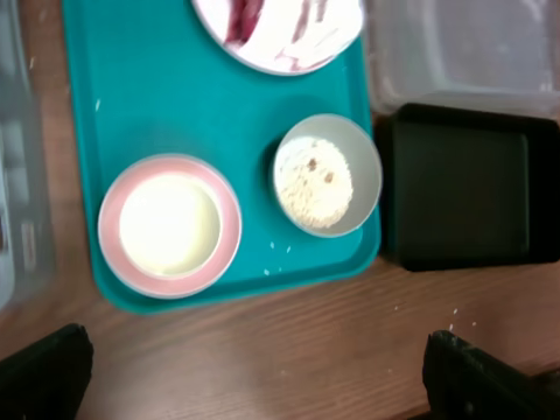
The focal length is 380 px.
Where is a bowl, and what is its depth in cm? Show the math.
Pixel: (170, 216)
Edge pixels: (169, 155), (169, 298)
Size in the image = 298 - 155 = 143 px
Physical size: about 12.1 cm
Depth = focal length * physical size / size in the image = 380 * 12.1 / 143 = 32.2 cm
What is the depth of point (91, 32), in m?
0.35
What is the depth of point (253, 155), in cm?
39.7
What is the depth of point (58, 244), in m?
0.34
